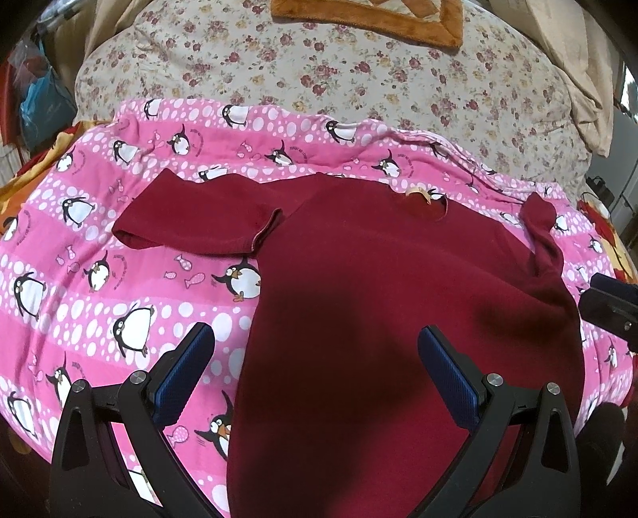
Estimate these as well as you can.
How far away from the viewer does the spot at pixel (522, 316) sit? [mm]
190 millimetres.
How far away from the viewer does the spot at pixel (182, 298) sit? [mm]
194 millimetres.
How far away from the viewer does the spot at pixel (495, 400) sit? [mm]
53 millimetres.
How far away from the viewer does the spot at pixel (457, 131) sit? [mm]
397 millimetres.
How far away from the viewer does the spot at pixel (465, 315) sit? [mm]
189 millimetres.
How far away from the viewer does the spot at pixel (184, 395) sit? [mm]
74 millimetres.
